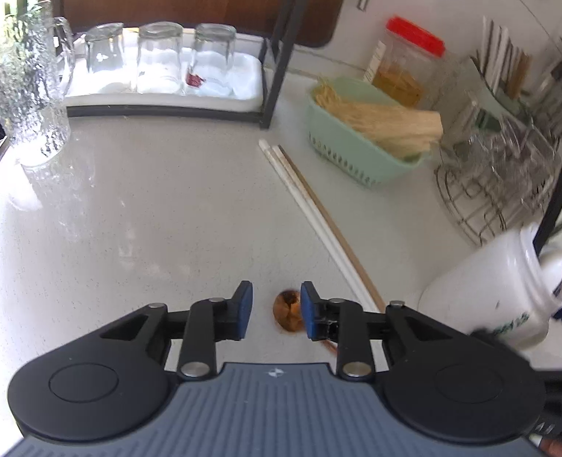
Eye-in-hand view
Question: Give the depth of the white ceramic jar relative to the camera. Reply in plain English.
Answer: Its depth is about 14.2 cm.

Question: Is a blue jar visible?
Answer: no

